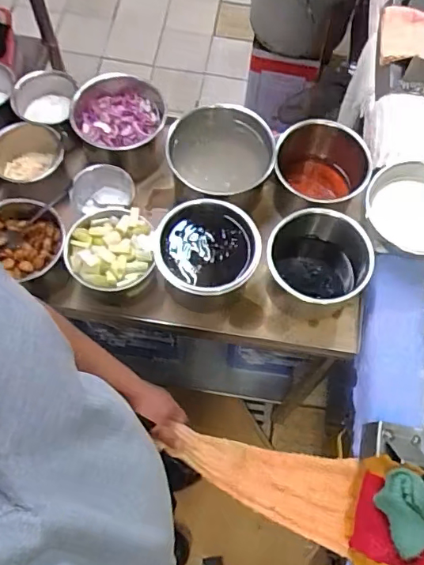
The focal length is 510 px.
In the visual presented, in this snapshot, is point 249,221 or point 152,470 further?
point 249,221

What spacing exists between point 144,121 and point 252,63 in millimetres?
967

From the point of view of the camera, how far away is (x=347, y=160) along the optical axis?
903 millimetres

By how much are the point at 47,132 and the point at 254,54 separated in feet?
3.24

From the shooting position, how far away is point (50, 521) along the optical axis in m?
0.27

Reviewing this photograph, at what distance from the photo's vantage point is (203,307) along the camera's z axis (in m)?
0.85

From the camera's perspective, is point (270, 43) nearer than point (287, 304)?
No

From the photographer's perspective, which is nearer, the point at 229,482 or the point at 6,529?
the point at 6,529

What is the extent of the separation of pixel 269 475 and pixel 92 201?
54.2 cm

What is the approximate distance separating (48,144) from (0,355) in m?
0.69

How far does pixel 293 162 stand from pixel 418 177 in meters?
0.23

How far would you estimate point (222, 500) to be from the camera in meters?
1.38

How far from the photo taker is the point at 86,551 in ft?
0.98

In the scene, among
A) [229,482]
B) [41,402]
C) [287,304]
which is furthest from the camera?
[287,304]

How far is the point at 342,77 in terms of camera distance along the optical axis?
5.211 ft

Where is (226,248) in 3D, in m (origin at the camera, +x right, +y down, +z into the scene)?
(0.023, -0.051, 0.784)

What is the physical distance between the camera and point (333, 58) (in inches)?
61.26

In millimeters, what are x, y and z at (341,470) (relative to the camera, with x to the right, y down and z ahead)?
(195, 283, 756)

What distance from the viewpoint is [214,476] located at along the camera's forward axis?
0.76 meters

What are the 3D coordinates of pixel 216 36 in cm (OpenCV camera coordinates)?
(1.9, -100.4, 214.0)

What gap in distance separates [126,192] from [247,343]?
13.35 inches

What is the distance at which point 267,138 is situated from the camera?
33.25 inches

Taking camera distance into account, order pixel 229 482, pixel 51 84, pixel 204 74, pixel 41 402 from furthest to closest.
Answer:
pixel 204 74 > pixel 51 84 > pixel 229 482 > pixel 41 402
